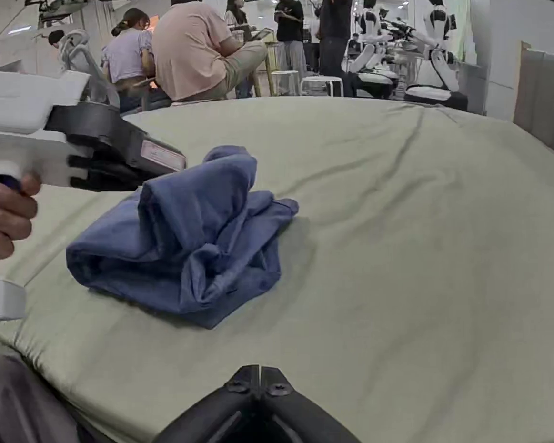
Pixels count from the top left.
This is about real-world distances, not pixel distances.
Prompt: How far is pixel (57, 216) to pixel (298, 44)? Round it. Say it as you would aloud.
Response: three hundred sixty-seven centimetres

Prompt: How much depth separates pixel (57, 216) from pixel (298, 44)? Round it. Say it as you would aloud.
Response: two hundred seventy-four centimetres

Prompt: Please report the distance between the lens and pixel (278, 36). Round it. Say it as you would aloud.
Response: three hundred twelve centimetres

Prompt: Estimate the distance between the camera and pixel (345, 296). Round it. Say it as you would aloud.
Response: twenty-two centimetres

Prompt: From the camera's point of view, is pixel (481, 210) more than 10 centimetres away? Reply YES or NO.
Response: YES

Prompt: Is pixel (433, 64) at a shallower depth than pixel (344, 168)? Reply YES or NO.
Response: NO

